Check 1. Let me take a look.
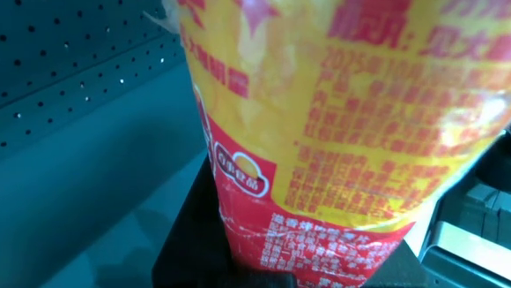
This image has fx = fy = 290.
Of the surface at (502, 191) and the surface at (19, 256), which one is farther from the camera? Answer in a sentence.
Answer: That would be the surface at (502, 191).
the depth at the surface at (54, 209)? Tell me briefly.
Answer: Looks like 10.4 inches.
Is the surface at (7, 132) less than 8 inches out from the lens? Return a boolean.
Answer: false
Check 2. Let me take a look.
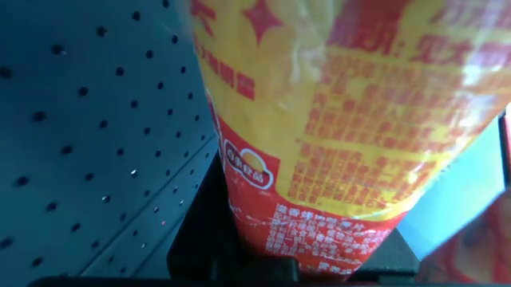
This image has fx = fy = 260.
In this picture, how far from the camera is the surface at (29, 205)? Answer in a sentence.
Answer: The surface at (29, 205) sits about 5.4 inches away.
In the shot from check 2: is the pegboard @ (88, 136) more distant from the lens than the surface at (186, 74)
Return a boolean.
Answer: false
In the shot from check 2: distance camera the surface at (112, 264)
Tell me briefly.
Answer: Around 7.9 inches.
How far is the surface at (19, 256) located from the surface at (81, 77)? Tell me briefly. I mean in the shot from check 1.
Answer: About 7.7 inches, straight-line.
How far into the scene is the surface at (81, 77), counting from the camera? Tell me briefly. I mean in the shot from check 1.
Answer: Looks like 12.8 inches.
